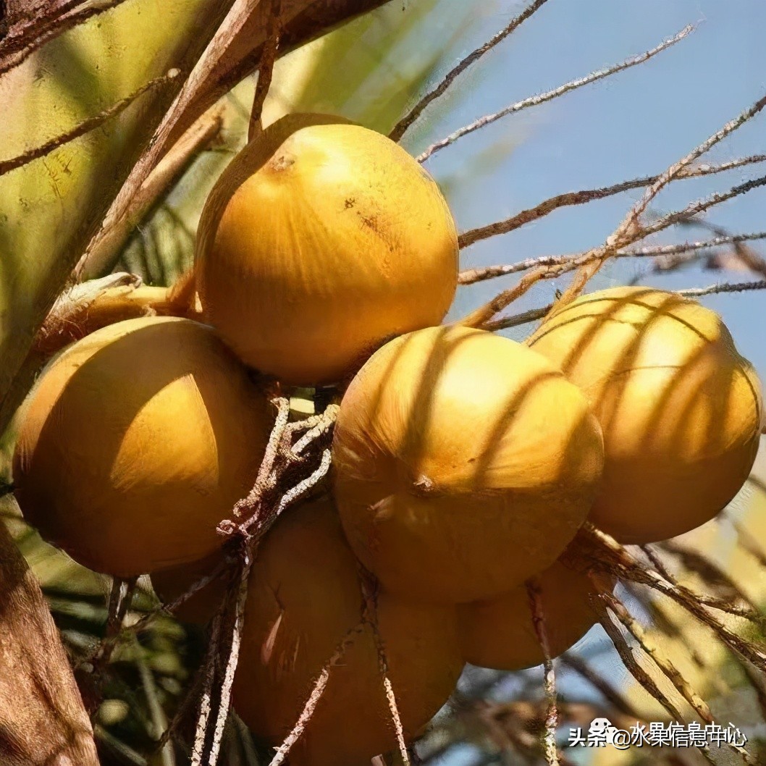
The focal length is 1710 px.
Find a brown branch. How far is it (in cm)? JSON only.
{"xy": [552, 93], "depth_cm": 128.0}
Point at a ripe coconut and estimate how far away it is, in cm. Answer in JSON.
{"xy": [462, 465], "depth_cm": 105.8}
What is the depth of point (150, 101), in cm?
109.8
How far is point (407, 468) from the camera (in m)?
1.06
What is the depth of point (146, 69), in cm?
110.3
